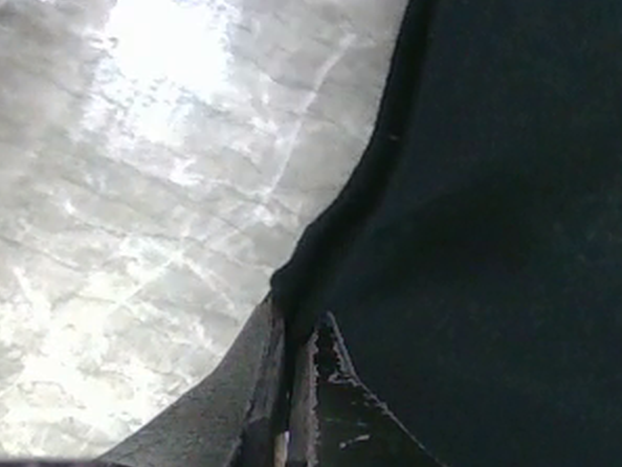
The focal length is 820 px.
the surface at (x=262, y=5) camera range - 0.161 m
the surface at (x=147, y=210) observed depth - 0.181 m
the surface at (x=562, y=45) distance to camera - 0.154 m
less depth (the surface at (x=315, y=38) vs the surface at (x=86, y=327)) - The surface at (x=315, y=38)
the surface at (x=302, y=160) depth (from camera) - 0.175 m
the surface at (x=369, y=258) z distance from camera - 0.173 m
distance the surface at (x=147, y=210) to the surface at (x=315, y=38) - 0.053 m
